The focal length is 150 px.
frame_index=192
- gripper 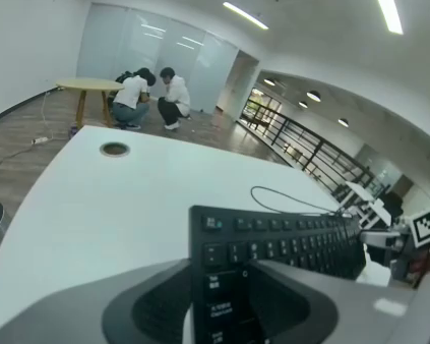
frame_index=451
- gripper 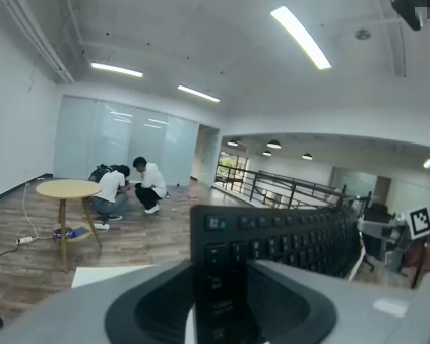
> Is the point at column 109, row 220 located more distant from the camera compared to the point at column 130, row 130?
no
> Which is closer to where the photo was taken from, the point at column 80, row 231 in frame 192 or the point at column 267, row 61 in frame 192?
the point at column 80, row 231 in frame 192
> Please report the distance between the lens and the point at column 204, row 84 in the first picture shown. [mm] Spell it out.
three thousand nine hundred ninety-seven millimetres
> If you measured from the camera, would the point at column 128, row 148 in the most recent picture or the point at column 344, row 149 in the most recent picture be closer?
the point at column 128, row 148 in the most recent picture
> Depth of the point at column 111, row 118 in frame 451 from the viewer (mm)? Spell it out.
three thousand four hundred sixteen millimetres
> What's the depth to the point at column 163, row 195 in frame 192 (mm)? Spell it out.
two hundred thirty-five millimetres
